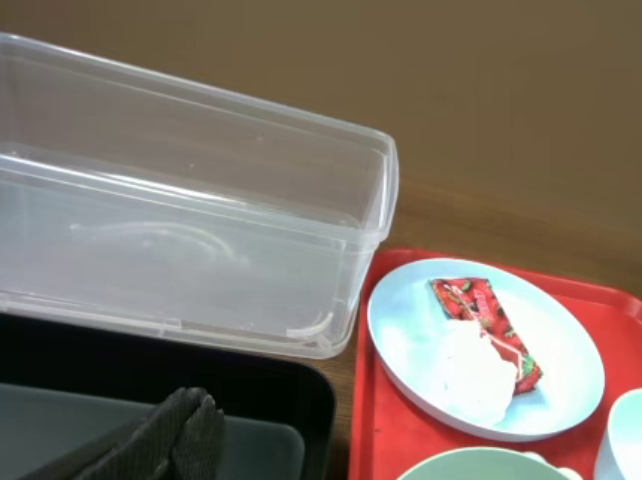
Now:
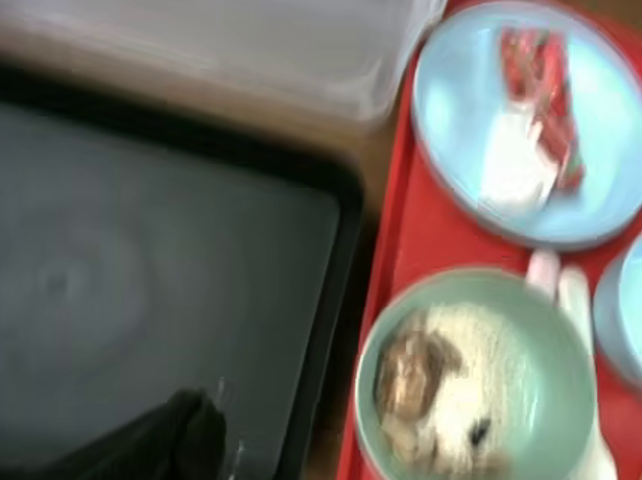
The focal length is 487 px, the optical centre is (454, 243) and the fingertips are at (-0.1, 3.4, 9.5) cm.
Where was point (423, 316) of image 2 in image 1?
out of view
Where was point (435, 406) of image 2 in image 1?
out of view
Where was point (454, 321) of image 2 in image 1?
out of view
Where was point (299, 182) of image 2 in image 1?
[258, 419]
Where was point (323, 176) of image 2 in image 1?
[283, 396]
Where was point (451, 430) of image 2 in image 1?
out of view
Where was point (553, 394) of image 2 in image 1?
out of view
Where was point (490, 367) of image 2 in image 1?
out of view
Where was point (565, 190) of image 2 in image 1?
[527, 390]
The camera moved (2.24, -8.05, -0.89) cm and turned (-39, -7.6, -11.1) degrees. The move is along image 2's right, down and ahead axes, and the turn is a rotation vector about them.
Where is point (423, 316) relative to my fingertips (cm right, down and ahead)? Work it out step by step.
In image 1: out of view, so can't triangulate
Estimated depth: about 27.6 cm
Right of the camera = (x - centre x) * depth / focal length = (423 - 454) * 27.6 / 487 = -1.8 cm
Down from the camera = (y - centre y) * depth / focal length = (316 - 243) * 27.6 / 487 = 4.1 cm
Offset = (right, down, depth) - fingertips = (-1.8, 4.1, 27.6) - (-0.1, 3.4, 9.5) = (-1.7, 0.7, 18.1) cm
Between the fingers? no
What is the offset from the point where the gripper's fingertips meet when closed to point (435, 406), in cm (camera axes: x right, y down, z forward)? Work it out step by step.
In image 1: out of view, so can't triangulate
Estimated depth: about 26.8 cm
Right of the camera = (x - centre x) * depth / focal length = (435 - 454) * 26.8 / 487 = -1.0 cm
Down from the camera = (y - centre y) * depth / focal length = (406 - 243) * 26.8 / 487 = 9.0 cm
Offset = (right, down, depth) - fingertips = (-1.0, 9.0, 26.8) - (-0.1, 3.4, 9.5) = (-0.9, 5.6, 17.3) cm
Between the fingers? no
